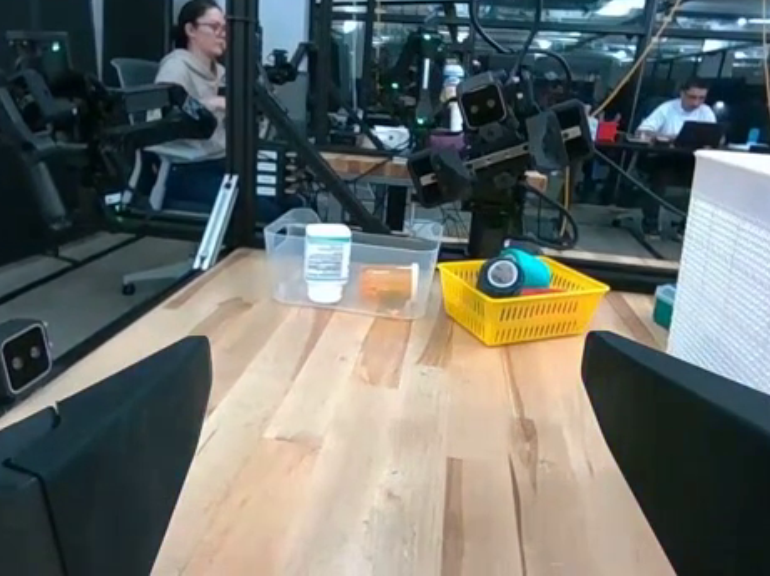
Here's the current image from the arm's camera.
> In the picture, would the blue garment seen at x=192, y=184 be moved right or left to get to the cloth seen at x=668, y=117?
right
> in this photo, which way does the bottle seen at x=326, y=241 have to slide to end up at the blue garment seen at x=192, y=184: right or left?
left
> In the frame, which way do you look from the cloth seen at x=668, y=117 to find the bottle seen at x=326, y=241: down or up?
down
> Compared with 2.1 centimetres, is the bottle seen at x=326, y=241 wider? (yes/no)
yes
> Quick one: is the cloth seen at x=668, y=117 closer to the lens than the bottle seen at x=326, y=241, or farther?
farther
> Compared with the blue garment seen at x=192, y=184, is the cloth seen at x=668, y=117 closer to the camera or farther from it?
farther
